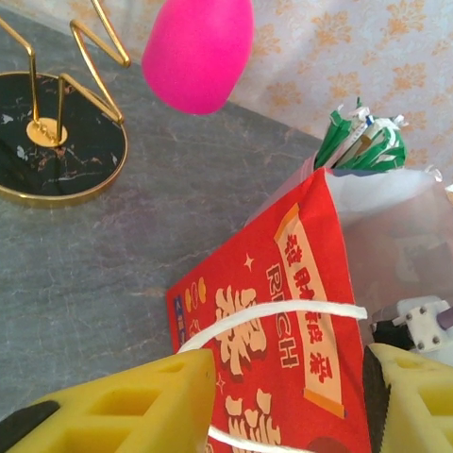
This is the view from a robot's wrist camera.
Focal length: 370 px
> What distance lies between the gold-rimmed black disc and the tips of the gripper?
approximately 36.9 cm
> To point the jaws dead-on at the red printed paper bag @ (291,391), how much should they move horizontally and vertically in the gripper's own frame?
right by 0.2 cm / down by 9.9 cm
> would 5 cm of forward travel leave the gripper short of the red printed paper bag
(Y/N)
Y
